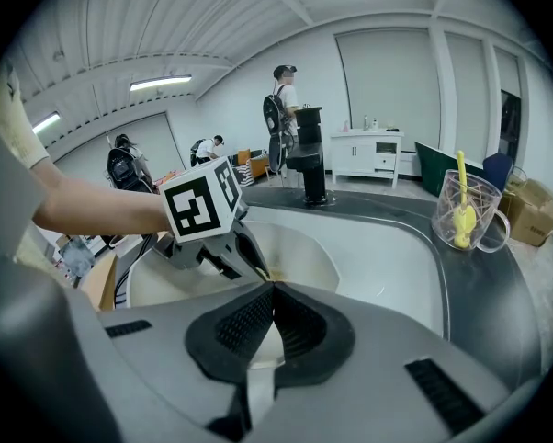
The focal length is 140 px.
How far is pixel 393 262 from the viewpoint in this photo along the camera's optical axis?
0.174m

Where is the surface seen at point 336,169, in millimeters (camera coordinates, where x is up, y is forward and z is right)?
(853, 2099, 996)

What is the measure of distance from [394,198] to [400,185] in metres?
2.272

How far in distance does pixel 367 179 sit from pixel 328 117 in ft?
4.286

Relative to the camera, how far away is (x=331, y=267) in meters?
0.192

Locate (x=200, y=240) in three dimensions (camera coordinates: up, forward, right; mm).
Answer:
(-20, 133, -78)

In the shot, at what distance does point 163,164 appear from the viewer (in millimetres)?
3237

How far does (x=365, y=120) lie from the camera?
1723 millimetres

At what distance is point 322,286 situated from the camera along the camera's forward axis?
18.2 cm

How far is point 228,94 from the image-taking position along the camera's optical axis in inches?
102.74

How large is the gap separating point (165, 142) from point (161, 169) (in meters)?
0.811

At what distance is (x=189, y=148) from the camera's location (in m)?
3.568

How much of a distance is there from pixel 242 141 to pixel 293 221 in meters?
3.689

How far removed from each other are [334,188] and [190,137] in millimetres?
4378

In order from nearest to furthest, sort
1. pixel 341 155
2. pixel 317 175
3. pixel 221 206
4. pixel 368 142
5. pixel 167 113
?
pixel 221 206 < pixel 317 175 < pixel 368 142 < pixel 341 155 < pixel 167 113

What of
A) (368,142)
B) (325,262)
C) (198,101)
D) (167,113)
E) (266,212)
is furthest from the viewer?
(198,101)

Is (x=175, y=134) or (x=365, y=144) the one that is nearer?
(x=365, y=144)

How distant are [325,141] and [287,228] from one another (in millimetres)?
2623

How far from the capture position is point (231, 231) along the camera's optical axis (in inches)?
7.30

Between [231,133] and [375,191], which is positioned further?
[231,133]

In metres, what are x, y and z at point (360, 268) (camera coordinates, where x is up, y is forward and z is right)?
(-0.077, 0.197, 0.134)

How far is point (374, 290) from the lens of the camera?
16.3 centimetres

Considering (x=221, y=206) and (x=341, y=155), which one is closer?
(x=221, y=206)
